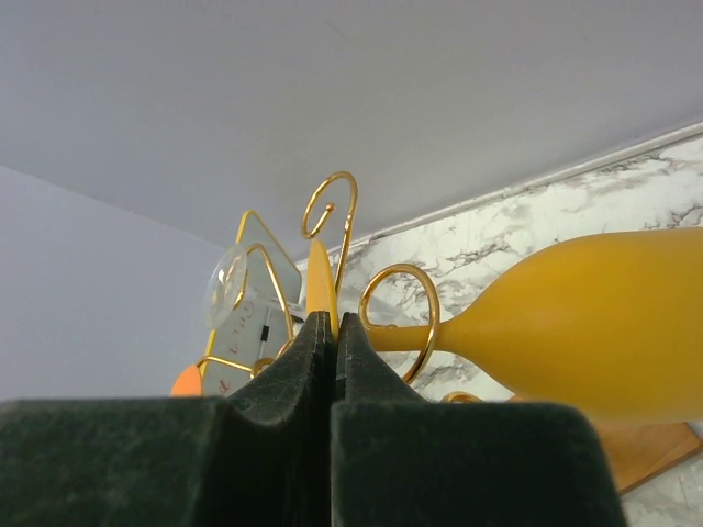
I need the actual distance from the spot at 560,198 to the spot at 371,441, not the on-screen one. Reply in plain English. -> approx 56.5 centimetres
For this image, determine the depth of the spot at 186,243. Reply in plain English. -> That's 93.2 centimetres.
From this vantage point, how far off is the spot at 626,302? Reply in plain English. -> About 14.4 centimetres from the camera.
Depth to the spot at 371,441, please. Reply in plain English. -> 3.1 centimetres.
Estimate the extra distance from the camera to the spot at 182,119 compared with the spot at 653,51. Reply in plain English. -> Something like 18.1 centimetres.
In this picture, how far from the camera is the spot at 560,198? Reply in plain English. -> Estimated at 52.7 centimetres.
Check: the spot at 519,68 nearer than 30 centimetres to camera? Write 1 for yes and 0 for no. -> 0
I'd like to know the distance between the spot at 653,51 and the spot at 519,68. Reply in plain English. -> They're about 11.1 centimetres apart.
